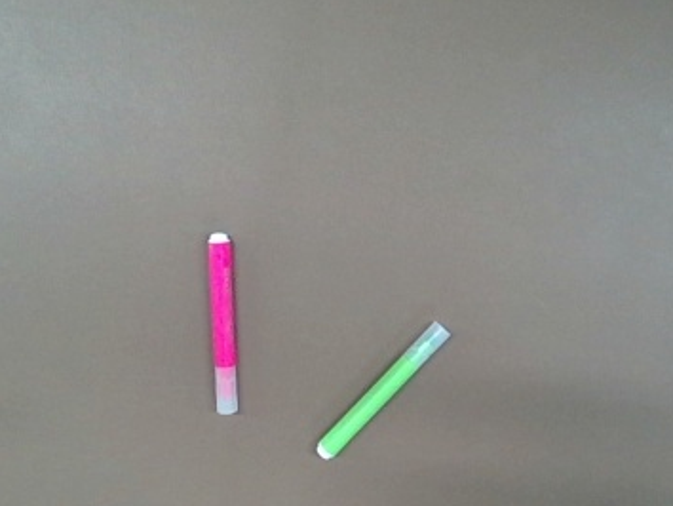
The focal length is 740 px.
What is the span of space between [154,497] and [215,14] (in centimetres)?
35.9

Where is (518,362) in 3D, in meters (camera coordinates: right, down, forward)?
(0.136, 0.083, 0.554)

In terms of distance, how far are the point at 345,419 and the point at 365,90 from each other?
239 mm

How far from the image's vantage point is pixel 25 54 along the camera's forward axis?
0.521 metres

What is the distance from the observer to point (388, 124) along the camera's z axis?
53.6cm

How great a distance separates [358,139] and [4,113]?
0.252m

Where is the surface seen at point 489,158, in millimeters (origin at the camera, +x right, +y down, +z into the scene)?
(109, -66, 542)

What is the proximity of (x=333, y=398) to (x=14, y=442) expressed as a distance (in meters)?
0.247

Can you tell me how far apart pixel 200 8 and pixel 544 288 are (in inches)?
12.48

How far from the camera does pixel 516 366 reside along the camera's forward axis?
55.4 centimetres

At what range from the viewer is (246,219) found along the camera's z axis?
53.6 centimetres

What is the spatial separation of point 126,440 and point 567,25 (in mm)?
440

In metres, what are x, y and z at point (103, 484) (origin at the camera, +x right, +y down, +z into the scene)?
(-0.180, 0.178, 0.546)

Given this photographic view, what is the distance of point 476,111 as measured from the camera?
0.539 m

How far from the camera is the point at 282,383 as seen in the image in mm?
546

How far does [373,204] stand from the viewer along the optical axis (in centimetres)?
54.0

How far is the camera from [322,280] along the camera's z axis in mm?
542

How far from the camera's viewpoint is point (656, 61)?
0.542 metres
